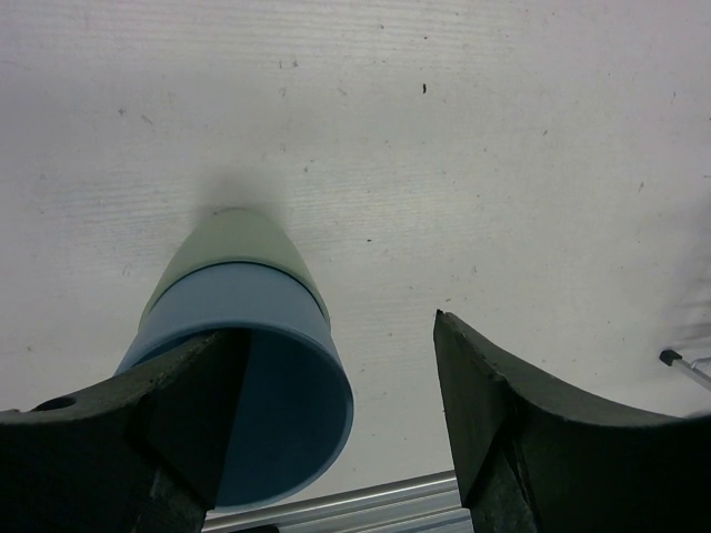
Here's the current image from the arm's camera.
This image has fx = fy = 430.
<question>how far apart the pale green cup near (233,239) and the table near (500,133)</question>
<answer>7.4 in</answer>
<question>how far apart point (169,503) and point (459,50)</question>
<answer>10.4 in</answer>
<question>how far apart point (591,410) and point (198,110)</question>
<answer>9.3 in</answer>
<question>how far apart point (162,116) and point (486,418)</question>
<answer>8.9 in</answer>
